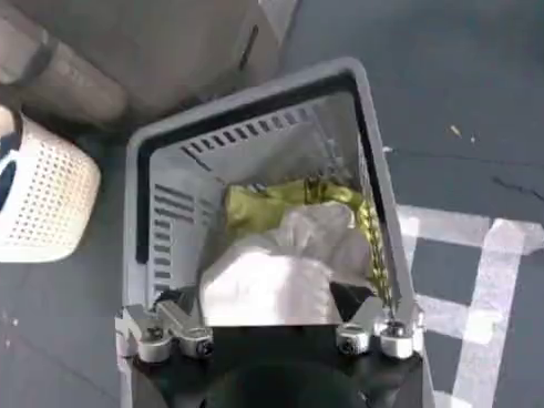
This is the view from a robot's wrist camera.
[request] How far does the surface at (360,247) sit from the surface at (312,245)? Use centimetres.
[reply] Around 5.3 centimetres
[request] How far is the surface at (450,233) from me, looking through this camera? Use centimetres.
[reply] Around 43.3 centimetres
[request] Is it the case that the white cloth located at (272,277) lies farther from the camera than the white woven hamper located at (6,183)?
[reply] No
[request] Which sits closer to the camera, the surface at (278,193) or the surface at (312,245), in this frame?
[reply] The surface at (312,245)
